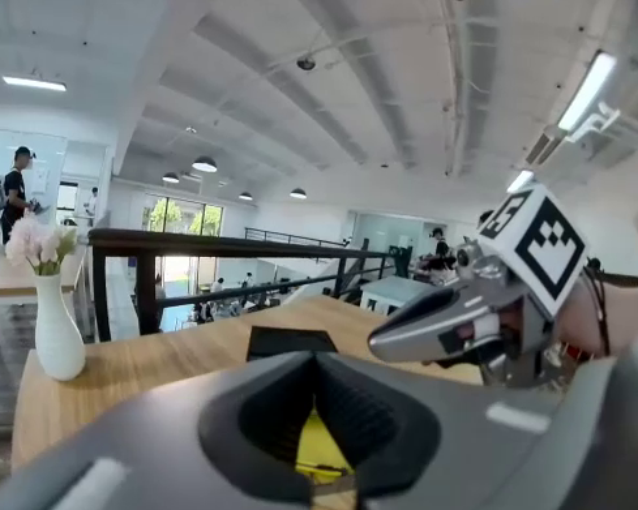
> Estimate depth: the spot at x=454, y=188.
about 467 centimeters
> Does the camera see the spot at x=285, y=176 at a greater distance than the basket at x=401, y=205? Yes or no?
not found
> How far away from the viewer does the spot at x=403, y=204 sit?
about 534 centimeters
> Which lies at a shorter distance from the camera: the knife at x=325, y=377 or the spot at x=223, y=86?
no knife in this image
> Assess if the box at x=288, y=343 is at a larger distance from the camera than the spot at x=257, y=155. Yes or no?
no
